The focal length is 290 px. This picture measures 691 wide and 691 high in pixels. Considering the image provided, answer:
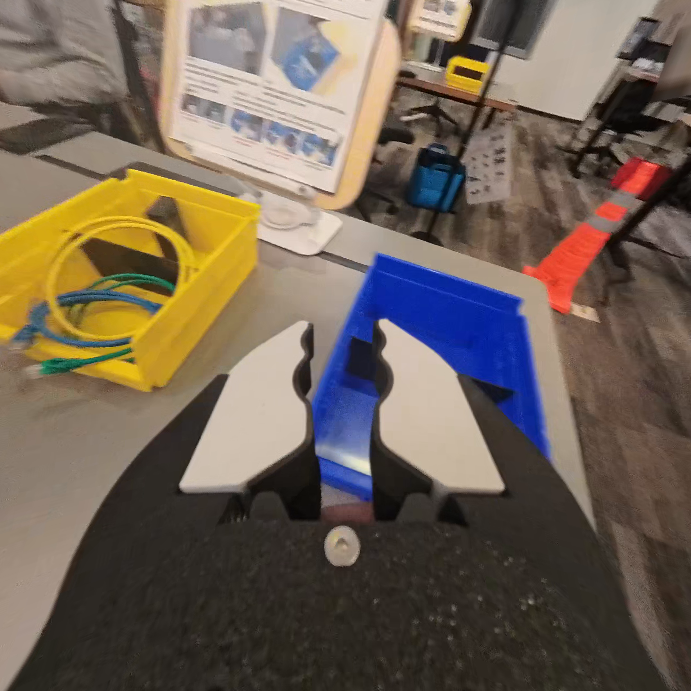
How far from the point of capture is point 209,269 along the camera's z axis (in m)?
0.352

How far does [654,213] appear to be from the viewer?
291.7cm

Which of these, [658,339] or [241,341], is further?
[658,339]

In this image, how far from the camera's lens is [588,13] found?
13.292 ft

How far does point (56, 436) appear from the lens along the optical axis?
29.8cm

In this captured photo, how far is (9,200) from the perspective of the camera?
1.673 ft

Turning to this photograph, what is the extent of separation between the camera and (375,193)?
207.8cm

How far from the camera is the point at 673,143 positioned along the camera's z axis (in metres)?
3.660

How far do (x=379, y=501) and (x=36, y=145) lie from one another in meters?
0.973

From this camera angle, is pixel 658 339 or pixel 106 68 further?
pixel 658 339

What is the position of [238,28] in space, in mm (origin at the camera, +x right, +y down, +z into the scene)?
(-146, -435, 398)

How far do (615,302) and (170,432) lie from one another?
2.499m

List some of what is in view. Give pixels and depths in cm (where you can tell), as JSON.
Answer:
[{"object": "wooden-framed stand", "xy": [269, 93], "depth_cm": 41.2}, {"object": "grey table", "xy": [93, 430], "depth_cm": 30.7}, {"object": "blue cord", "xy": [97, 299]}, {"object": "yellow cord", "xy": [59, 261]}, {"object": "blue plastic bin", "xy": [486, 310], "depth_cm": 41.9}, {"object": "green cord", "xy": [142, 278]}]

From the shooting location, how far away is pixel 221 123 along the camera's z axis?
1.436 ft

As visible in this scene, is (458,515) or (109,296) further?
(109,296)

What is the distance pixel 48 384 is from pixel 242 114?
0.438 m

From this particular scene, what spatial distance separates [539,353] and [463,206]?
227.2 centimetres

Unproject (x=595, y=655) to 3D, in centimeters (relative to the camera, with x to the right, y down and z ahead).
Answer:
(3.3, 4.2, 3.9)
